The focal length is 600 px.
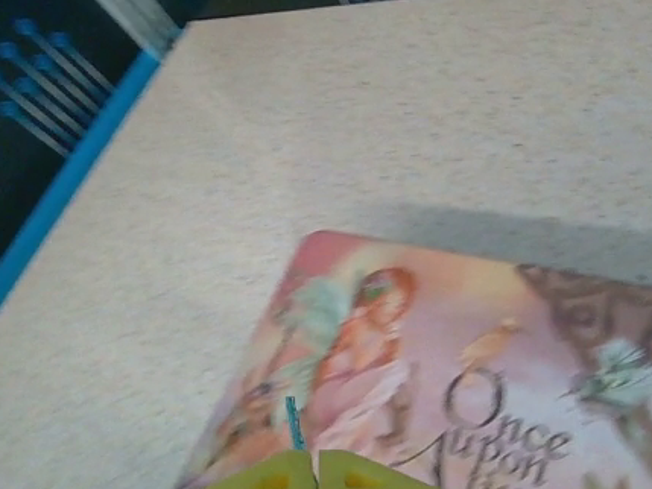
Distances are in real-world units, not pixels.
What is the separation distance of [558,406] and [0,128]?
703 millimetres

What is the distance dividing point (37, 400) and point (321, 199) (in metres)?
0.325

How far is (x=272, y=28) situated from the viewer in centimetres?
68.0

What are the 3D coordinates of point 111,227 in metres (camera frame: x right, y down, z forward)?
(-0.229, -0.019, 0.630)

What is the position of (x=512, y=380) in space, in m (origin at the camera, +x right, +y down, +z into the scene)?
(0.082, 0.060, 0.261)

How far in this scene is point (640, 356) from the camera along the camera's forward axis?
24.2cm

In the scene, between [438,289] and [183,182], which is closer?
[438,289]

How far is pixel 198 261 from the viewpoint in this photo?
20.94 inches

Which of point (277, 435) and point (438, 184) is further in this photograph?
point (438, 184)

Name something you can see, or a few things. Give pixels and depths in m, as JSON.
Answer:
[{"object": "blue edge strip", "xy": [3, 271], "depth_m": 0.716}]

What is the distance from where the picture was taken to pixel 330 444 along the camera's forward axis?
0.285 meters

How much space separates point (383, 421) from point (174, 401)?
0.777ft

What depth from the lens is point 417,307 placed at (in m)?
0.302

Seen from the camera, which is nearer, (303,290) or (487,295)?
(487,295)

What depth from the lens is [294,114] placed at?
0.578 meters

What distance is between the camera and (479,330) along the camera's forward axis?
0.281 meters

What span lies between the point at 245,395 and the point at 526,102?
29.9cm

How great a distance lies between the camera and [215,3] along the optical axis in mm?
739
